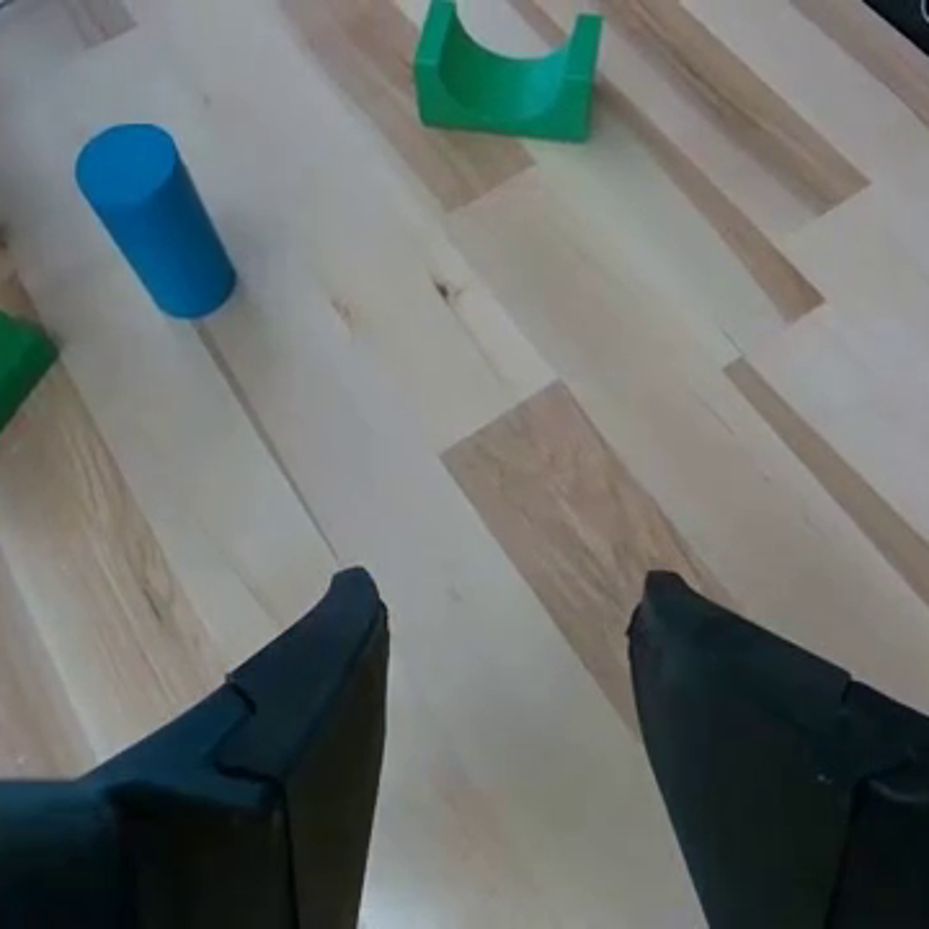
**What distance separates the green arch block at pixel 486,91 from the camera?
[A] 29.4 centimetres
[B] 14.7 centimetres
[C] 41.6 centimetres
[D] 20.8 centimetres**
A

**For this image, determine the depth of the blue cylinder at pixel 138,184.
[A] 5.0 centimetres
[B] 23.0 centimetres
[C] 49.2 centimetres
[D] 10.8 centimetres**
B

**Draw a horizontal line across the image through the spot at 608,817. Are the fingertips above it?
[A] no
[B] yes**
B

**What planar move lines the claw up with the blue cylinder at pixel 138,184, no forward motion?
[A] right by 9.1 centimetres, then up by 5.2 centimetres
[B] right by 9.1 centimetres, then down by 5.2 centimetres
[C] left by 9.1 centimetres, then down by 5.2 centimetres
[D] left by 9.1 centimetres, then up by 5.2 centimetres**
D

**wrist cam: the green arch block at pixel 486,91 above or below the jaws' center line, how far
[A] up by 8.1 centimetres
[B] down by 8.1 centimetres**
A

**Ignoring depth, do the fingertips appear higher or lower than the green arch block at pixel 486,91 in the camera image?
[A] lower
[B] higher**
A

